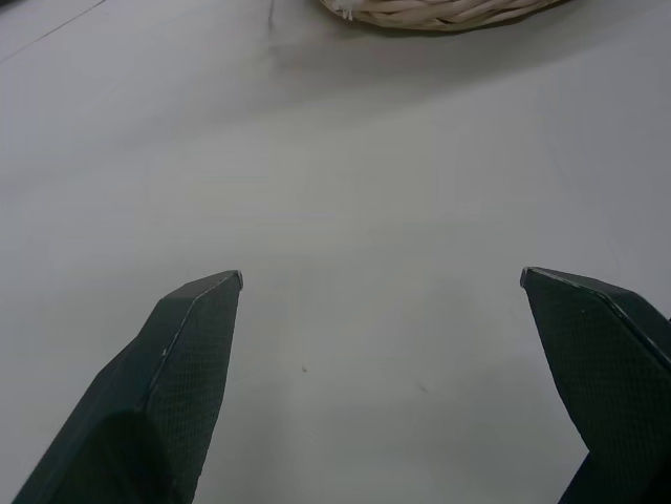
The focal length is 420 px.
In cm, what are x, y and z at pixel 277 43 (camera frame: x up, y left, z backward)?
(12.4, 3.4, -24.2)

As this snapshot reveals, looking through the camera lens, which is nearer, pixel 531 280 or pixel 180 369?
pixel 180 369

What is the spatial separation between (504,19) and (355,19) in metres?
0.081

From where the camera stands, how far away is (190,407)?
6.8 cm

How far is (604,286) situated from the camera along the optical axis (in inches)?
3.07

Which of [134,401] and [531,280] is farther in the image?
[531,280]

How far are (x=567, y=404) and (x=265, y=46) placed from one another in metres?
0.239

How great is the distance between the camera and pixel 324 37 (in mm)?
235

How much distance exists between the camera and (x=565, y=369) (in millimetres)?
83

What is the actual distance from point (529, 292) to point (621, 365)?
0.033 meters

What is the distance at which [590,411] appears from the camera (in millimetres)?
75

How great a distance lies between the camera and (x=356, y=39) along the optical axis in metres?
0.227

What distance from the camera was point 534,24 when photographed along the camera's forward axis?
0.205 m

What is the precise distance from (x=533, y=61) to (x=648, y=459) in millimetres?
185

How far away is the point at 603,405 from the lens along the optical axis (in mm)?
71

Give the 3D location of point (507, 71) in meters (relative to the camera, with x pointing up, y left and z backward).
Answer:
(0.086, -0.081, -0.192)

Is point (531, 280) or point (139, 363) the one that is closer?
point (139, 363)

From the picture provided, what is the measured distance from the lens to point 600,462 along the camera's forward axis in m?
0.072

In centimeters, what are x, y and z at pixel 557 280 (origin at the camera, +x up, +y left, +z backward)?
(-0.6, -4.8, -8.8)

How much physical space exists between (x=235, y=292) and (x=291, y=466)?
1.73 inches
